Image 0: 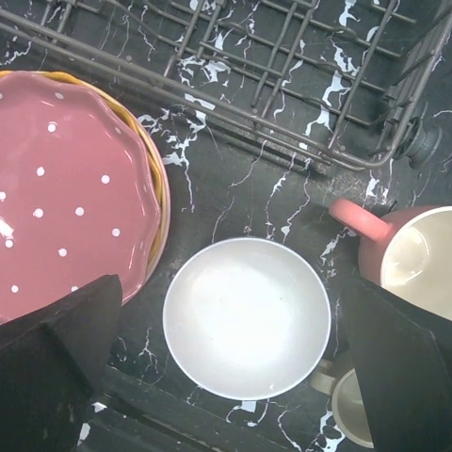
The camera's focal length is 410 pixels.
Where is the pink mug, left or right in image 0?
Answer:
Right.
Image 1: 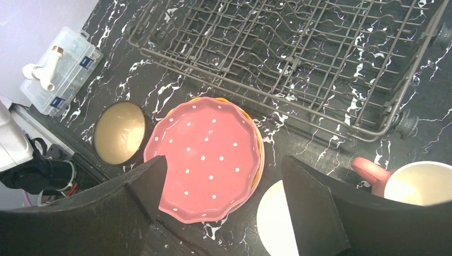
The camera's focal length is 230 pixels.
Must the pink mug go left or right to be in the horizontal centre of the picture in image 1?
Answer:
Left.
